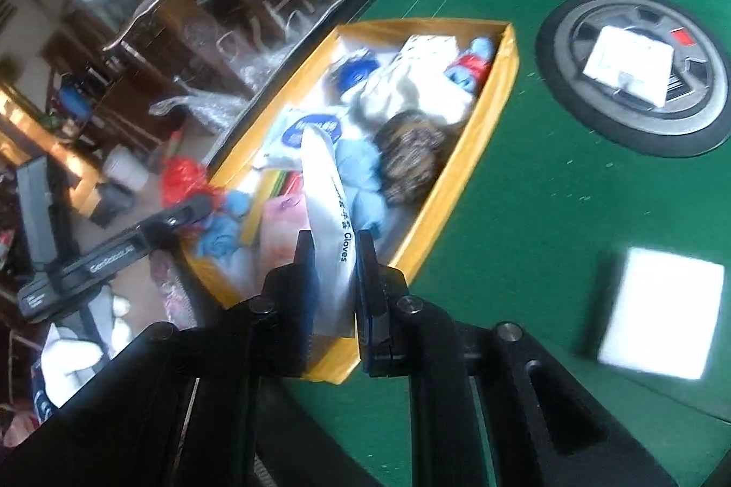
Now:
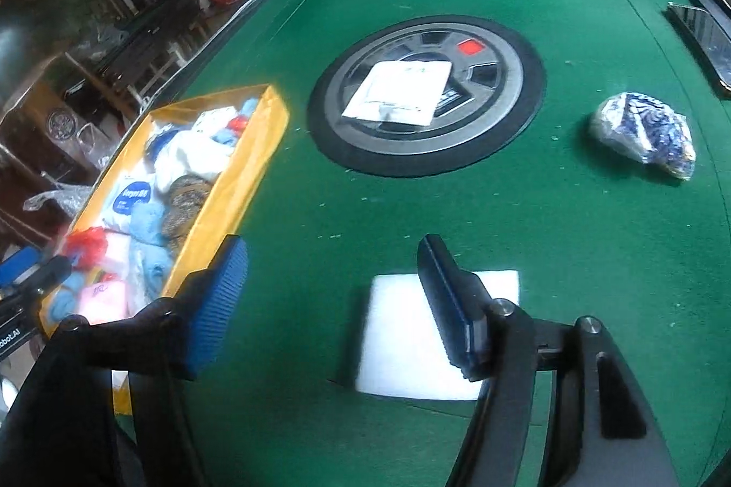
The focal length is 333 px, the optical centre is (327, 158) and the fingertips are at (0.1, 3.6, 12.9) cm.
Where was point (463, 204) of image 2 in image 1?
[690, 194]
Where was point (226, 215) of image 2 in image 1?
[471, 158]
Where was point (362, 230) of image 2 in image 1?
[608, 197]
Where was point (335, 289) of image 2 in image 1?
[583, 254]
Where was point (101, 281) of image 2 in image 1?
[272, 216]
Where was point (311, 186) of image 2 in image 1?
[554, 140]
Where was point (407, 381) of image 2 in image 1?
[650, 355]
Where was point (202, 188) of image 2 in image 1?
[430, 127]
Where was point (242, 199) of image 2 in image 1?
[484, 142]
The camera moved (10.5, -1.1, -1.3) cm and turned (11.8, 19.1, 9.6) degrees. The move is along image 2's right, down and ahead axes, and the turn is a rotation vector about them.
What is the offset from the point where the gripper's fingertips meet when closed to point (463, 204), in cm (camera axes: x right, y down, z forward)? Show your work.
In image 1: (690, 194)
Lens distortion: too large to triangulate
Depth by eye ≈ 19.8 cm
Right of the camera ≈ 8.6 cm
Down from the camera ≈ 2.9 cm
From the fingertips = (right, down, depth) - fingertips = (8.6, 2.9, 19.8) - (0.1, 3.6, 12.9) = (8.5, -0.7, 6.9) cm
Between the fingers? no
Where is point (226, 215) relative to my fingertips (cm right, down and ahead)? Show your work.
In image 1: (471, 158)
Lens distortion: too large to triangulate
Depth by eye ≈ 24.9 cm
Right of the camera ≈ -7.9 cm
Down from the camera ≈ 4.5 cm
From the fingertips = (right, down, depth) - fingertips = (-7.9, 4.5, 24.9) - (0.1, 3.6, 12.9) = (-8.0, 0.9, 12.0) cm
Between the fingers? no
